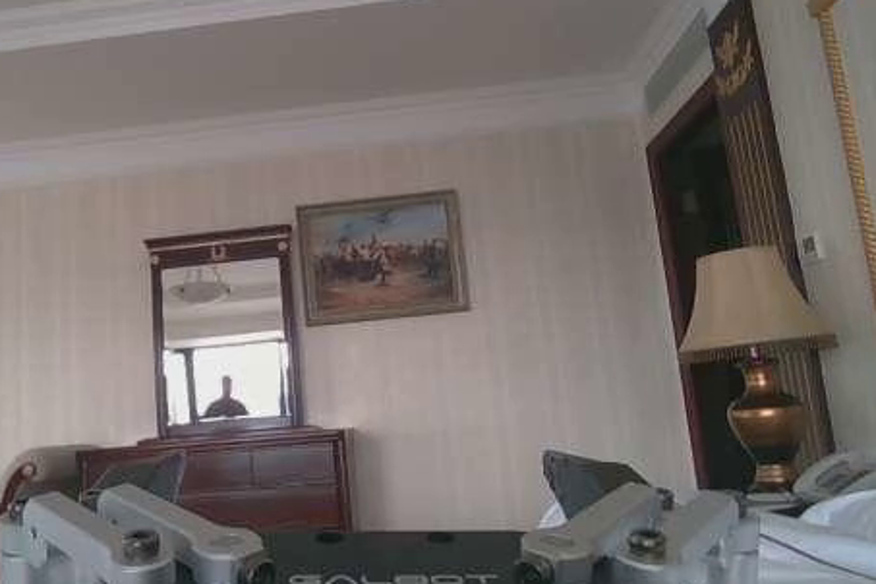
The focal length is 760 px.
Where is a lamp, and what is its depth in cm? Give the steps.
Location: (753, 314)
Endpoints: (707, 256), (801, 427)
Size in pixels = √((801 − 707)² + (427 − 256)²) = 195 px
Physical size ≈ 55.9 cm
Depth = focal length × physical size / size in pixels = 760 × 55.9 / 195 = 217.9 cm
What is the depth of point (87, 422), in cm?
372.4
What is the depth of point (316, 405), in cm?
364.6
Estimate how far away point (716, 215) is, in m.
3.458
